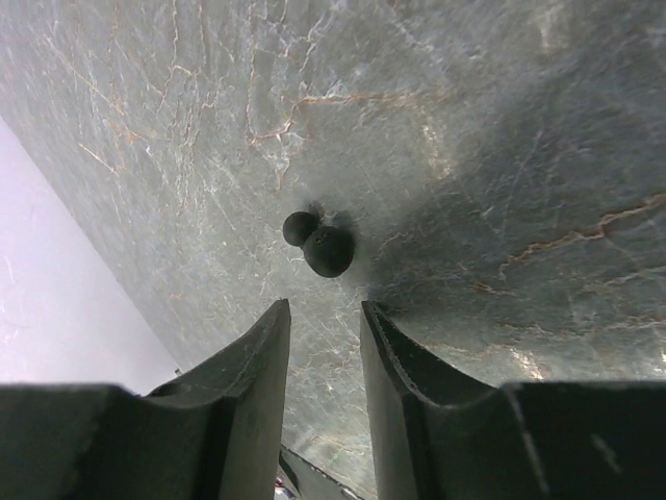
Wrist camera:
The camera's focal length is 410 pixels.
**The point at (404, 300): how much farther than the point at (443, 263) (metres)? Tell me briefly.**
About 0.022 metres further away.

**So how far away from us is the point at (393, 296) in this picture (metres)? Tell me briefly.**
About 0.136 metres.

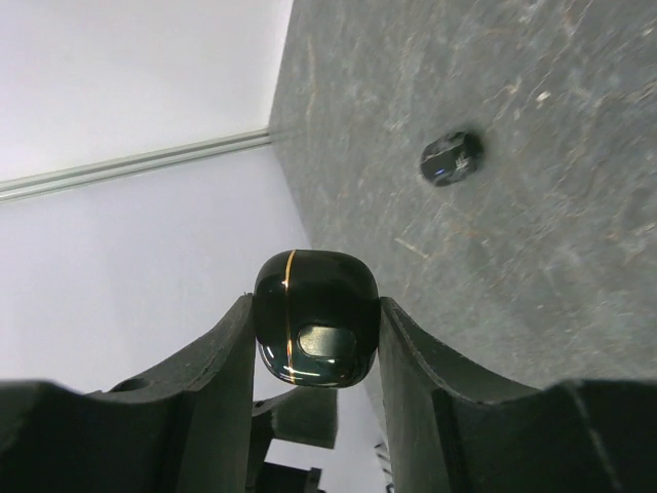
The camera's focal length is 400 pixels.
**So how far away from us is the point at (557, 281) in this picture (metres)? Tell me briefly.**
About 0.290 metres.

